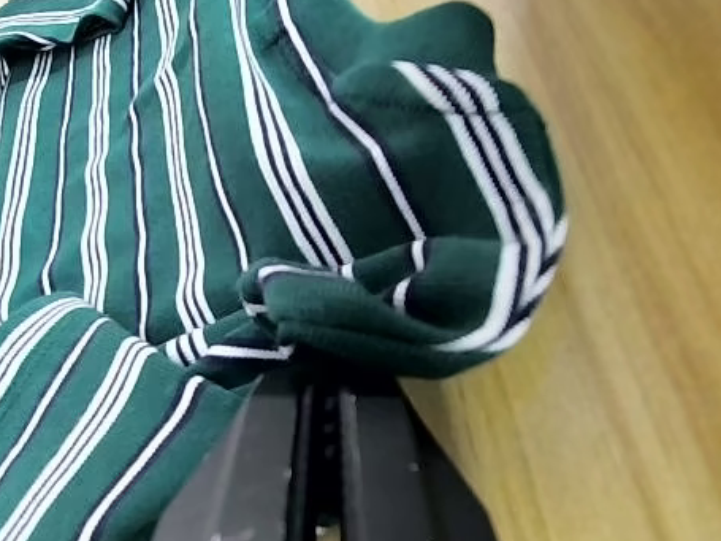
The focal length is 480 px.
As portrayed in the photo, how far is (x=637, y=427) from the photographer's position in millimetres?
98

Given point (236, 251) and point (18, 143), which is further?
point (18, 143)

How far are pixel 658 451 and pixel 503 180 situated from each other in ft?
0.199

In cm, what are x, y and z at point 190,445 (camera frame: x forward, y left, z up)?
(10.2, 3.8, -3.9)

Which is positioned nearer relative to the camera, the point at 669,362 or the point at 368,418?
the point at 368,418

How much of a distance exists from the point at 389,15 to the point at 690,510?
0.160m

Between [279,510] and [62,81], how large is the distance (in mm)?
259

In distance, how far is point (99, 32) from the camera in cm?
24.1

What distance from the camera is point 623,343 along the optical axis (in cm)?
10.5

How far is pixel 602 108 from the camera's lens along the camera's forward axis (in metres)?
0.128

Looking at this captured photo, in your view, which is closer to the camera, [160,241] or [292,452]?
[292,452]

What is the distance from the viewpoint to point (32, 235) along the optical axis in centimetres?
18.9

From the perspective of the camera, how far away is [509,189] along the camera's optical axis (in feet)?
0.333

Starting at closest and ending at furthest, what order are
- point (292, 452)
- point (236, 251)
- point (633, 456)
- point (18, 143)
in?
point (292, 452), point (633, 456), point (236, 251), point (18, 143)

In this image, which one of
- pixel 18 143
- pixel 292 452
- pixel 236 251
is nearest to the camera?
pixel 292 452

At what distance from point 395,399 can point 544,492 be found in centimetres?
4.6

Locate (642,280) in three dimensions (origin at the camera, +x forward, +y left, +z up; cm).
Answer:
(10.9, -6.0, -0.2)

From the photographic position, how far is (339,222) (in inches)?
4.51

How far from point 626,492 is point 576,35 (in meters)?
0.114

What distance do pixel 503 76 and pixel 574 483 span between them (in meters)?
0.105

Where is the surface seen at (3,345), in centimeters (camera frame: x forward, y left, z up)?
(13.1, 10.4, -2.2)

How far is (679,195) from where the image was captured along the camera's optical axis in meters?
0.113

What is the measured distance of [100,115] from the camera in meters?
0.214
